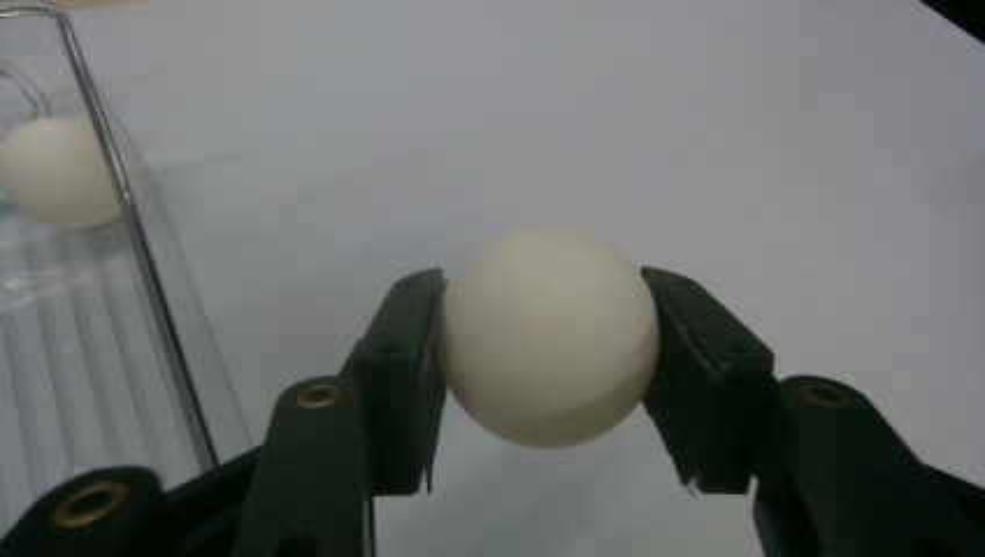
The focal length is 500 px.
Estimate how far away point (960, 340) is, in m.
0.25
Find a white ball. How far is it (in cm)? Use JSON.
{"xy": [56, 182], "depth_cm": 17.2}
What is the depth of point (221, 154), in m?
0.23
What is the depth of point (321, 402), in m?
0.07
